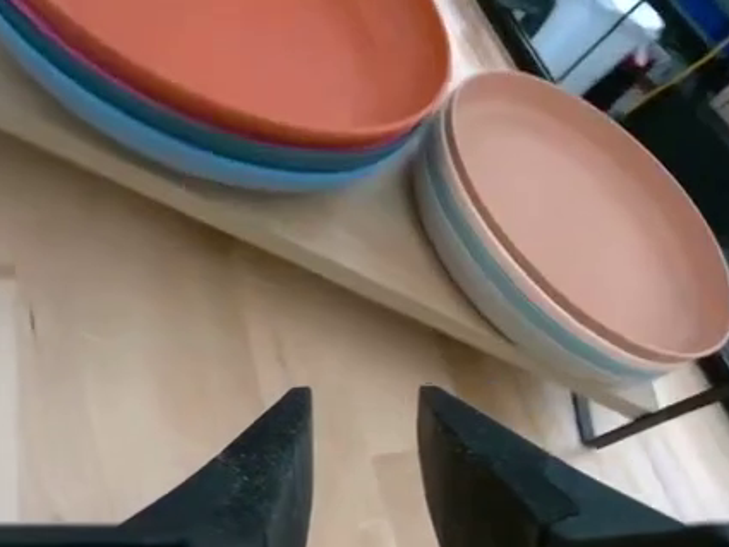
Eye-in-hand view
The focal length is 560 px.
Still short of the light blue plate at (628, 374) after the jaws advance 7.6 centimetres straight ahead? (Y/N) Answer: Y
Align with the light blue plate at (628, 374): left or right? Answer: right
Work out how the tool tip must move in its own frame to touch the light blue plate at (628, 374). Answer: right 13.3 centimetres, down 6.2 centimetres, forward 13.6 centimetres
